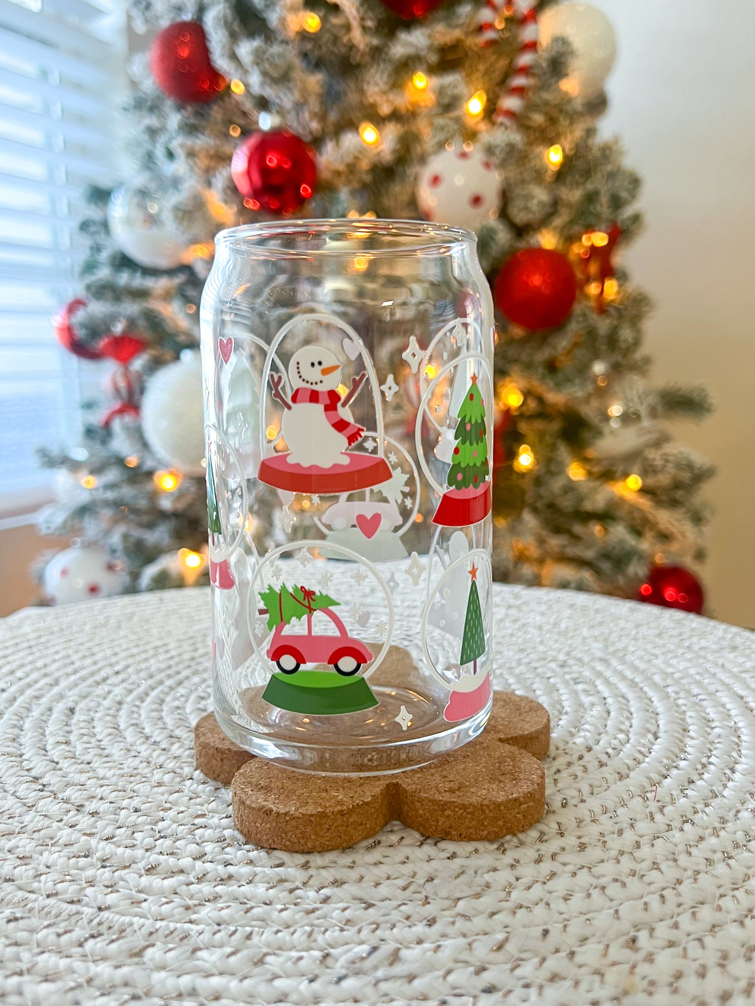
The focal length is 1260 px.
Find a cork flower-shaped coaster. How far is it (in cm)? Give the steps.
Pixel: (409, 798)
Edges: (233, 801), (542, 773)
Size in pixels = sqrt((542 - 233)**2 + (801 - 773)**2) = 310 px
True size ~ 7.7 cm
Distance = focal length * true size / size in pixels = 1260 * 7.7 / 310 = 31.3 cm
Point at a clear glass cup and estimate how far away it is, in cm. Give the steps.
Pixel: (350, 489)
Edges: (346, 223), (355, 771)
Size in pixels = sqrt((355 - 346)**2 + (771 - 223)**2) = 548 px
True size ~ 14.5 cm
Distance = focal length * true size / size in pixels = 1260 * 14.5 / 548 = 33.3 cm
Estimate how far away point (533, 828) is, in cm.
31.7
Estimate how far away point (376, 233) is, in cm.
32.2
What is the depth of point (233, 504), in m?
0.340
